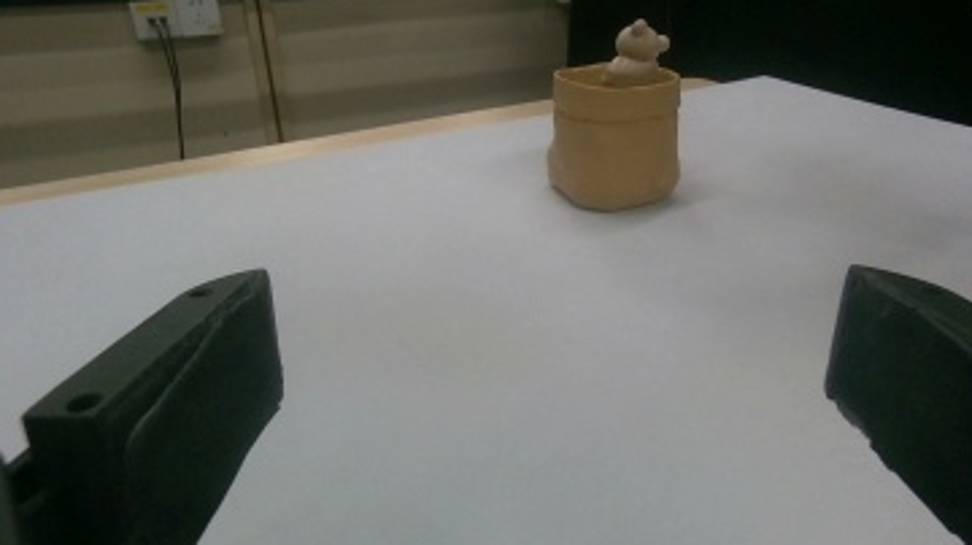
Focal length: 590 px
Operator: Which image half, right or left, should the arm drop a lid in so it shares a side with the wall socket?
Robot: left
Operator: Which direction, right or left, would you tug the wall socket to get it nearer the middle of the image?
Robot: right
